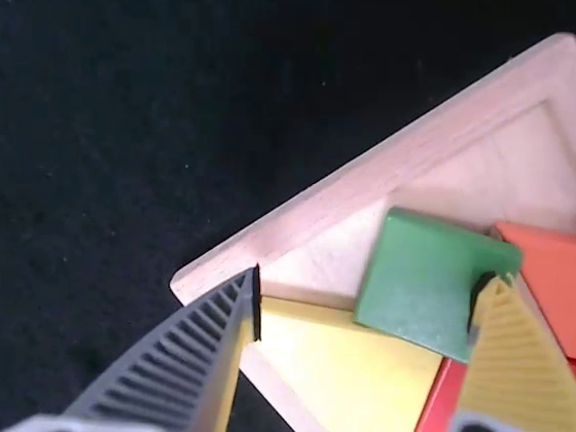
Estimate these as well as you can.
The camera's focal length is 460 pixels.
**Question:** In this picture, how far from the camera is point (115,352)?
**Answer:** 0.163 meters.

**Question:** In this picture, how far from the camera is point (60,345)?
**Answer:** 0.163 meters.

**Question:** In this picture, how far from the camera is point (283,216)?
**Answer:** 0.136 meters.

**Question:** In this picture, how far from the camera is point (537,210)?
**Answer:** 0.133 meters.

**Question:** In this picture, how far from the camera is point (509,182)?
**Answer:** 0.131 meters.

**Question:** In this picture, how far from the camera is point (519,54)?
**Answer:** 0.123 meters.

